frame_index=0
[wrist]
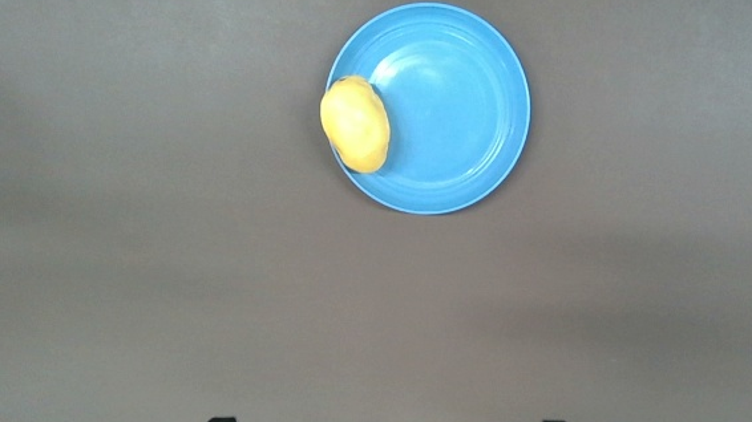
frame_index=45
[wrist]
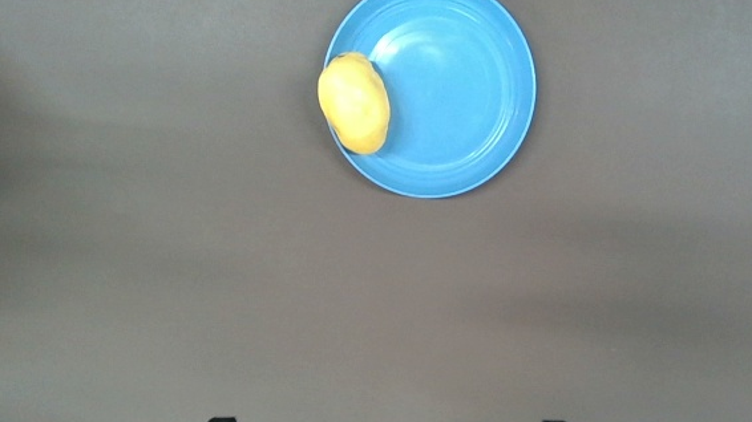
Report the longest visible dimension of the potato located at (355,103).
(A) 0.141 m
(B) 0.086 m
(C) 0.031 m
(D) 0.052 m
(B) 0.086 m
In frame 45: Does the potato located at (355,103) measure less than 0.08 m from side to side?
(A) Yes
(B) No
(A) Yes
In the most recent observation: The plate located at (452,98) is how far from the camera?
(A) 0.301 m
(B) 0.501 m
(B) 0.501 m
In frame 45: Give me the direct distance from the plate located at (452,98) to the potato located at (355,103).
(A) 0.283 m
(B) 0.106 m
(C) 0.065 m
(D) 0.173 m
(B) 0.106 m
